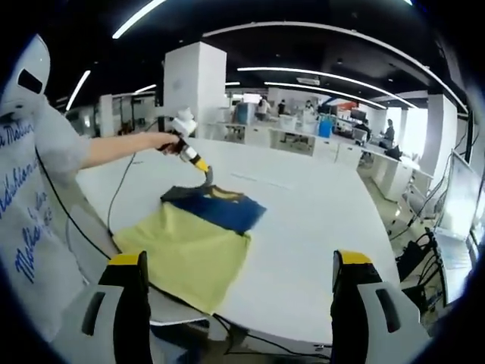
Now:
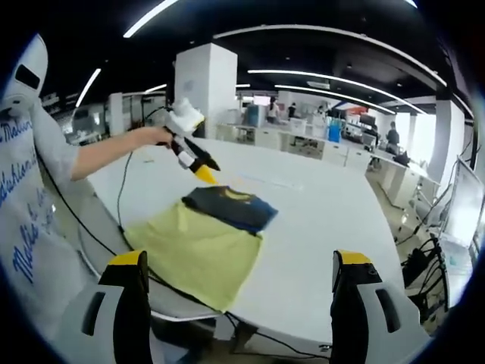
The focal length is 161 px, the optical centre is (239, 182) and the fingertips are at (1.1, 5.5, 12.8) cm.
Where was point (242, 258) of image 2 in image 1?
[229, 259]
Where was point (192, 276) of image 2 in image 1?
[180, 278]
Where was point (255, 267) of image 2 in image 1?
[243, 268]
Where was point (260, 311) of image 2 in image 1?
[249, 313]
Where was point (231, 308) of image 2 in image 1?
[220, 310]
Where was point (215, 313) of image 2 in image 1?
[203, 316]
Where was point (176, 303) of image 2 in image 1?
[163, 307]
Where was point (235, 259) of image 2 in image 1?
[222, 260]
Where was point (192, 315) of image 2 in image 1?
[180, 319]
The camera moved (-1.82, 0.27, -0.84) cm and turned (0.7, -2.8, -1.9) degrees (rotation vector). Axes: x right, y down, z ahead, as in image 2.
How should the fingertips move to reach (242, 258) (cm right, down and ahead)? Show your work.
Same point in image 1: (229, 259)
Lens distortion: small
With the camera's turn undone = (229, 259) rotated by (-0.7, 2.8, 1.9) degrees = (234, 261)
Shift in x = 234 - 242 = -8 px, too small to triangulate
Depth ~ 35.4 cm
Right of the camera ~ 0.7 cm
Down from the camera ~ 18.2 cm
Offset = (right, down, depth) - fingertips = (0.7, 18.2, 35.4) - (1.1, 5.5, 12.8) = (-0.4, 12.7, 22.6) cm
Would the fingertips close on that exact spot? no
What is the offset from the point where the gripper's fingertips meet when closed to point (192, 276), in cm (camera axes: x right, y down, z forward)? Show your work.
Same point in image 1: (180, 278)
Lens distortion: too large to triangulate
Depth ~ 30.0 cm
Right of the camera ~ -10.4 cm
Down from the camera ~ 20.6 cm
Offset = (right, down, depth) - fingertips = (-10.4, 20.6, 30.0) - (1.1, 5.5, 12.8) = (-11.5, 15.1, 17.2) cm
Would the fingertips close on that exact spot? no
